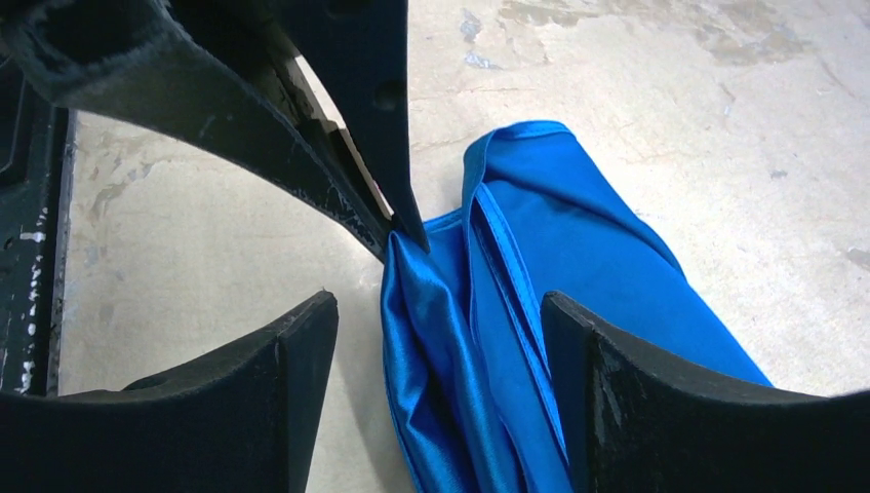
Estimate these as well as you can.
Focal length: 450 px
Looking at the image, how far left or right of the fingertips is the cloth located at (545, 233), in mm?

From here, 49 mm to the right.

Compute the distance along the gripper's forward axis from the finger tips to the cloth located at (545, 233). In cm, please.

Roughly 5.6 cm ahead of the tips.

